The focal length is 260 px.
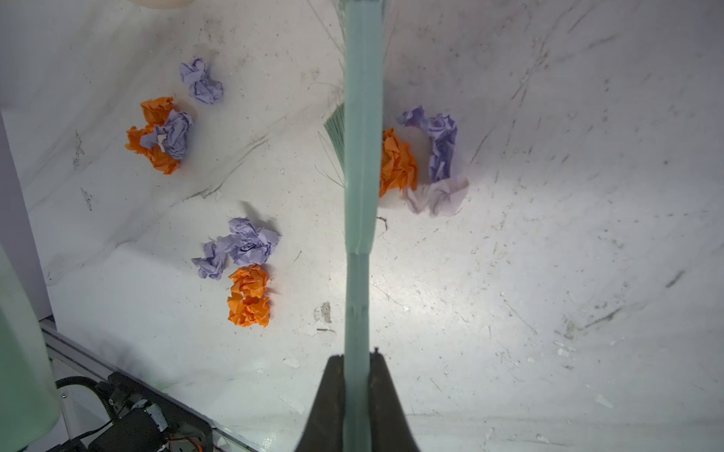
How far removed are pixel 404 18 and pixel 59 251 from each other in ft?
1.77

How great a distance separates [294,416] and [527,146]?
301 millimetres

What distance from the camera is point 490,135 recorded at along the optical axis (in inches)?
6.10

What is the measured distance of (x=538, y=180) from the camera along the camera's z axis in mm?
152

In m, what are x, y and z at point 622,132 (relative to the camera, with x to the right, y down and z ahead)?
(0.131, -0.044, 0.136)

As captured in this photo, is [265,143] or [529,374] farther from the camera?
[265,143]

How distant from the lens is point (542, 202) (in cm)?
15.4

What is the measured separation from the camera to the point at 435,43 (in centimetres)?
15.3

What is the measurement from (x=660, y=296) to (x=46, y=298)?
774 millimetres

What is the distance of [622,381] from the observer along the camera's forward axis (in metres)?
0.16

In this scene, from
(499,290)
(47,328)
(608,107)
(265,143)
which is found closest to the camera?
(608,107)

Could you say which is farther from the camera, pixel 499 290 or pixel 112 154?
pixel 112 154

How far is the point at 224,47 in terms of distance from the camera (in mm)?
200

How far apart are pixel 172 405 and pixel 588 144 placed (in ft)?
1.63

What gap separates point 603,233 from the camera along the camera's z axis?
148 millimetres

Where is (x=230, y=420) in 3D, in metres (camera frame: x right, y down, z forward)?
(-0.156, 0.214, 0.309)

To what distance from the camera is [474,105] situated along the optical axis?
0.15m

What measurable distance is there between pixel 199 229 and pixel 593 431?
341 millimetres

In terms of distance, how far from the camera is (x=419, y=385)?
0.21 meters

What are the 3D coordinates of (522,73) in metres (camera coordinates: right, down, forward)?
(0.087, -0.078, 0.143)

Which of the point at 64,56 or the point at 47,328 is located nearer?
the point at 64,56

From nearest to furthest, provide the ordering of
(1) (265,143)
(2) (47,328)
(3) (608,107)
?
1. (3) (608,107)
2. (1) (265,143)
3. (2) (47,328)

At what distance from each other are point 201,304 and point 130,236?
0.397 feet
